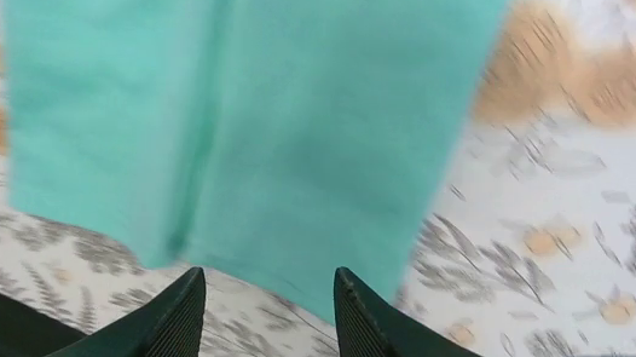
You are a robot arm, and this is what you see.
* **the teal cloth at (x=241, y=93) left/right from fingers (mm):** left 13
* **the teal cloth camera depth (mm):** 206
